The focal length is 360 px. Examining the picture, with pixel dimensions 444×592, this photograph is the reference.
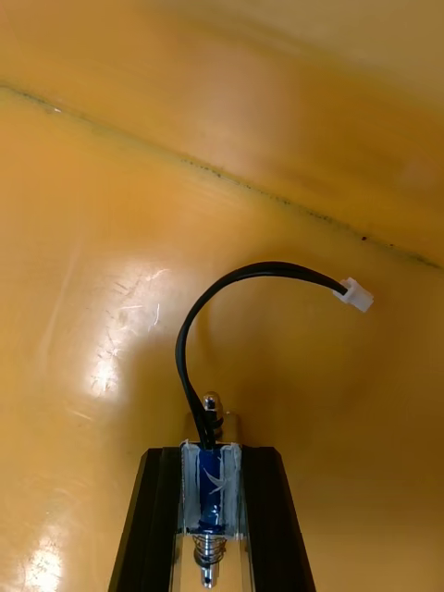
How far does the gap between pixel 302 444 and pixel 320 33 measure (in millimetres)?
107

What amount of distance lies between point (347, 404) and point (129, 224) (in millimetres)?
77

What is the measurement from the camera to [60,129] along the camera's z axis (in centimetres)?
9.7

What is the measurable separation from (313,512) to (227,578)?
36 millimetres

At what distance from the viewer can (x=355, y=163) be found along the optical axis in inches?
3.55

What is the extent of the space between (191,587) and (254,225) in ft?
0.377

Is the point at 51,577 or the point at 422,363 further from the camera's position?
the point at 51,577

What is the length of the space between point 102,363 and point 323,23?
0.106 meters

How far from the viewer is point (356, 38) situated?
0.281ft

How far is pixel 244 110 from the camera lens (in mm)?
91

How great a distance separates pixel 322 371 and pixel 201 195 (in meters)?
0.057

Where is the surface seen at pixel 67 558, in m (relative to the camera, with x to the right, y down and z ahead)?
(-0.049, 0.090, 0.119)

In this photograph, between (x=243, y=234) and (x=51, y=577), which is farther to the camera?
(x=51, y=577)

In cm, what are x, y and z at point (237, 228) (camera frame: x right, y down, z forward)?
(0.6, -1.5, 9.5)

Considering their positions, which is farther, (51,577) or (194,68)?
(51,577)

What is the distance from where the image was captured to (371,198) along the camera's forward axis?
9.1 cm

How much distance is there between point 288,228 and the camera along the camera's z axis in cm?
9.4

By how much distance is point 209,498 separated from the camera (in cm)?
9.3

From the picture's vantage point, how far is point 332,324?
96 mm

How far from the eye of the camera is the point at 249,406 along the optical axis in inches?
4.05

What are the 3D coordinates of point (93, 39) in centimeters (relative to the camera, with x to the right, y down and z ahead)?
(-3.1, -6.4, 9.3)
